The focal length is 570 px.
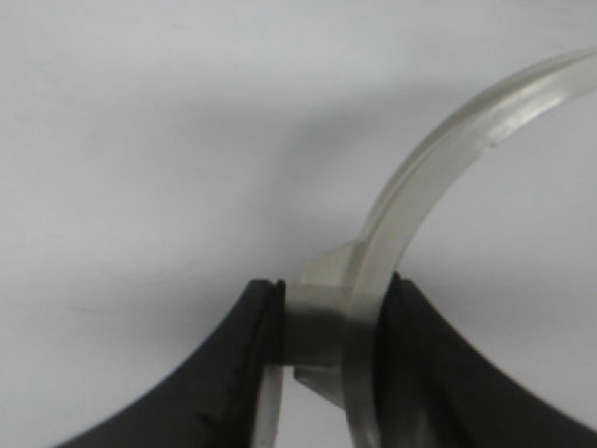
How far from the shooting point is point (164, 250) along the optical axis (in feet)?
0.712

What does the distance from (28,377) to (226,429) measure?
177 millimetres

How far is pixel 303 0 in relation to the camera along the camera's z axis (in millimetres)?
210

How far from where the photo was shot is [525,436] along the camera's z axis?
67mm

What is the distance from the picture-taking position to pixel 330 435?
0.232m

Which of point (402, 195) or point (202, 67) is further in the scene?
point (202, 67)

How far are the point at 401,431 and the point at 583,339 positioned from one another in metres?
0.170

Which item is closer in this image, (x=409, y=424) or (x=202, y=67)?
(x=409, y=424)

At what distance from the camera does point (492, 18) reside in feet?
0.709

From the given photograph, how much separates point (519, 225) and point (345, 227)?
2.78 inches

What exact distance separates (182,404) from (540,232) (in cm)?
19.0

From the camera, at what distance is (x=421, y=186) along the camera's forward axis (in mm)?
109

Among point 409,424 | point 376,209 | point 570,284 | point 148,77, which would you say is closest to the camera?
point 409,424

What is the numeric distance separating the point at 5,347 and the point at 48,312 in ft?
0.063

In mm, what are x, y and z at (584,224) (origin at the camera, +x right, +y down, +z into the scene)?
(116, 0, 228)

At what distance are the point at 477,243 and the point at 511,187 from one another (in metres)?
0.026

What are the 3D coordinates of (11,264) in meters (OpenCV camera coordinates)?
(-0.102, 0.014, 0.214)

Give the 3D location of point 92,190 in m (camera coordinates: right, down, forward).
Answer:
(-0.074, -0.013, 0.213)

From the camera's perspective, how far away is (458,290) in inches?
8.99

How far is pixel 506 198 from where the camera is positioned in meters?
0.225

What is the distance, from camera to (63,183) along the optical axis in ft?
0.694

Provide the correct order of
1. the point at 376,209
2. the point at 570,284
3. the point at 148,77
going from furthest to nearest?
the point at 570,284
the point at 148,77
the point at 376,209

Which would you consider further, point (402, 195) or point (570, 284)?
point (570, 284)
